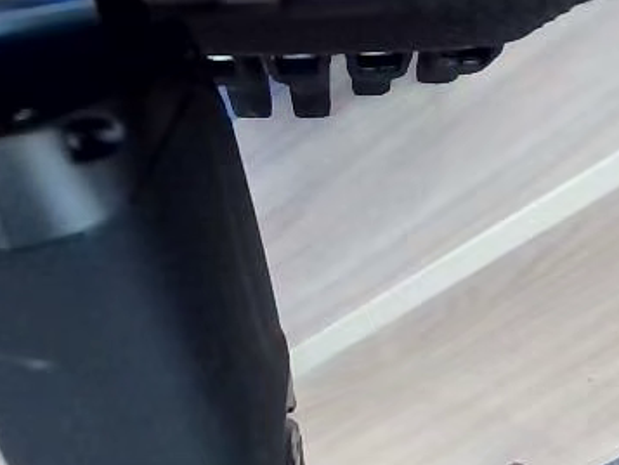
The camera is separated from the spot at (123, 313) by 5.2 centimeters.
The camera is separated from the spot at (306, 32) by 6.7 centimeters.
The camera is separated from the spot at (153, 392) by 5.5 centimeters.
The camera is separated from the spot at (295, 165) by 20.1 centimeters.
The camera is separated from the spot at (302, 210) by 19.0 centimeters.
